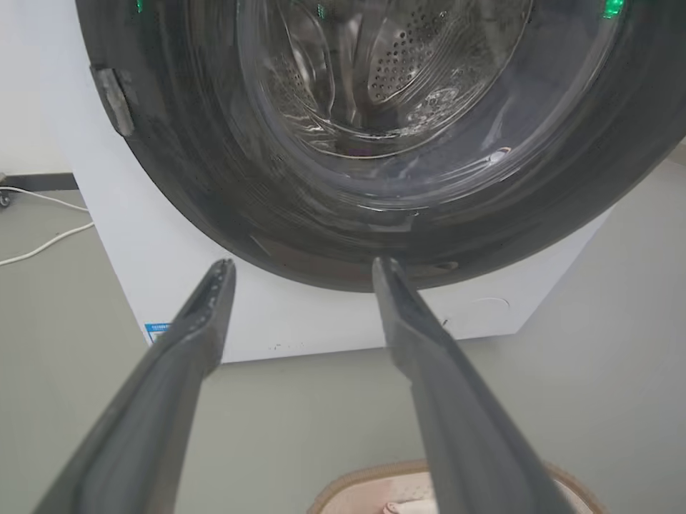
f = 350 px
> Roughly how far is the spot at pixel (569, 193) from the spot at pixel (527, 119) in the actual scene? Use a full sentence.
Between the spot at pixel (569, 193) and the spot at pixel (527, 119), the distance is 3.4 inches.
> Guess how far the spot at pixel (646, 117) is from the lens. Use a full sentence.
The spot at pixel (646, 117) is at a depth of 12.7 inches.
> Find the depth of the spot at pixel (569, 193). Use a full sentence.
The distance from the camera to the spot at pixel (569, 193) is 14.7 inches.
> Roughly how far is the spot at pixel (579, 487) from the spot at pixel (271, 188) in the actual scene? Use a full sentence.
In the real scene, the spot at pixel (579, 487) and the spot at pixel (271, 188) are separated by 16.8 inches, point to point.
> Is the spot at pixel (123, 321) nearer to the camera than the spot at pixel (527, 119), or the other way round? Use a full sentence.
For the spot at pixel (527, 119) versus the spot at pixel (123, 321), closer to the camera is the spot at pixel (527, 119).
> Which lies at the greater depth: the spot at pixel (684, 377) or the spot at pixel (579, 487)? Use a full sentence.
From the camera's viewpoint, the farther of the spot at pixel (684, 377) and the spot at pixel (579, 487) is the spot at pixel (684, 377).
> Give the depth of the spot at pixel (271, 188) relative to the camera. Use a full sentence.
The spot at pixel (271, 188) has a depth from the camera of 13.0 inches.
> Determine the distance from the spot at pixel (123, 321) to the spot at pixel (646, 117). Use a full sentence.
The segment joining the spot at pixel (123, 321) and the spot at pixel (646, 117) has a length of 32.2 inches.
